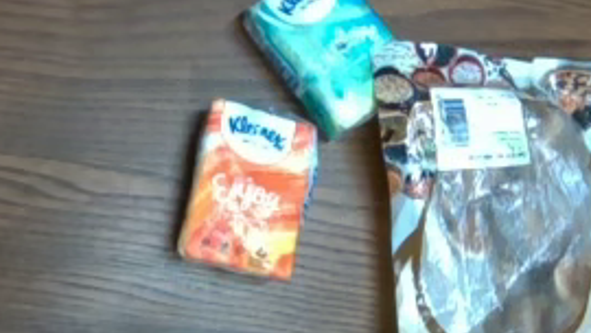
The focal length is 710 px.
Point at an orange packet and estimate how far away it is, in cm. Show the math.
Pixel: (257, 163)
Edge pixels: (232, 270), (268, 114)
Size in pixels = sqrt((268 - 232)^2 + (270 - 114)^2) = 160 px
True size ≈ 7.2 cm
Depth = focal length * true size / size in pixels = 710 * 7.2 / 160 = 31.9 cm
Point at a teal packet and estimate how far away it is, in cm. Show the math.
Pixel: (318, 31)
Edge pixels: (286, 80), (375, 14)
Size in pixels = sqrt((375 - 286)^2 + (80 - 14)^2) = 111 px
True size ≈ 5.5 cm
Depth = focal length * true size / size in pixels = 710 * 5.5 / 111 = 35.2 cm
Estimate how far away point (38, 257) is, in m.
0.32
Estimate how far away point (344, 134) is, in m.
0.36
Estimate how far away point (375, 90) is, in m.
0.34
